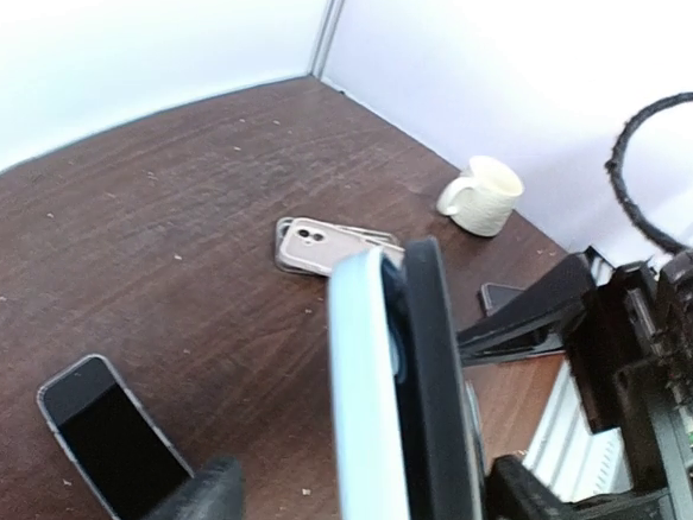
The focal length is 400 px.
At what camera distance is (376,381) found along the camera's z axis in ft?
0.249

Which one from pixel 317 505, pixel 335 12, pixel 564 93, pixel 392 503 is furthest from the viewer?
pixel 335 12

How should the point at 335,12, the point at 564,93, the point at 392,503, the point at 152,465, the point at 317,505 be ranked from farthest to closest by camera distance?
the point at 335,12, the point at 564,93, the point at 317,505, the point at 152,465, the point at 392,503

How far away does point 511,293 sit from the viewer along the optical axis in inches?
19.90

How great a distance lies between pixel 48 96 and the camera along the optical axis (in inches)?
16.70

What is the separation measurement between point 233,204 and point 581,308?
421 millimetres

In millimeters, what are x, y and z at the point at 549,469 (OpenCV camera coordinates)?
(215, 222, 346)

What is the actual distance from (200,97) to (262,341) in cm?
51.0

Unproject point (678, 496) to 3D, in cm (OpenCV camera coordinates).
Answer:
(11.5, 8.2, 8.8)

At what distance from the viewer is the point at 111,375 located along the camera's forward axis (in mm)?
289

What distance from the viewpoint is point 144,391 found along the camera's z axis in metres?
0.300

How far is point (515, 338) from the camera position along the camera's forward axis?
6.11 inches

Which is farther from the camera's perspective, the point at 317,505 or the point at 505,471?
the point at 317,505

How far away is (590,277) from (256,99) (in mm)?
674

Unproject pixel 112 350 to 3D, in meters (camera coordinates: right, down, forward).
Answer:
(-0.213, 0.080, 0.314)

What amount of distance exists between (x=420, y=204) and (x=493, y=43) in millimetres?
345

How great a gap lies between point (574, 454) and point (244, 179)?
0.535 m

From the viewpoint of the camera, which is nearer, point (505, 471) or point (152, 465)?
point (505, 471)

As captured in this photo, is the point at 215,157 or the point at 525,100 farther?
the point at 525,100

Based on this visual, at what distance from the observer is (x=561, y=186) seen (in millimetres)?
662

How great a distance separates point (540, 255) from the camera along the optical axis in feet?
1.974

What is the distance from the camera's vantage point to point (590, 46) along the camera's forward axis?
1.686 feet

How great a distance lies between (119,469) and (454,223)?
1.727 feet
